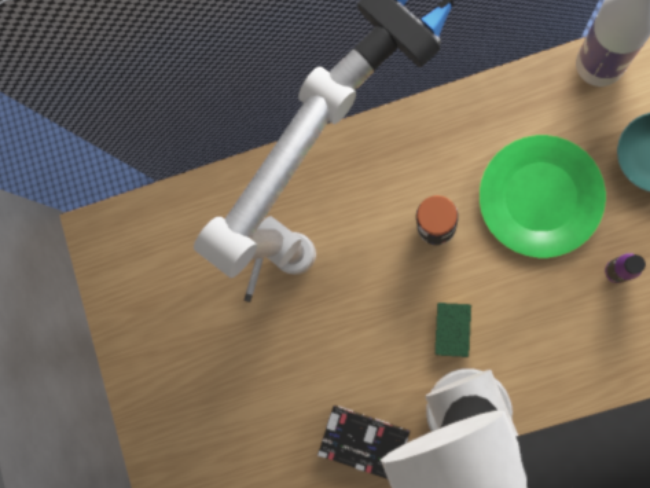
Between the bottle at <621, 28> and the spot at pixel <48, 276>, the one more in the foreground is the bottle at <621, 28>.
The vector from the sponge at <452, 330> to the spot at pixel <499, 219> has a length of 0.21 meters.
Looking through the camera, the sponge at <452, 330> is about 1.27 meters away.
The range from the camera to the plate at <542, 195> is 1.30 meters.
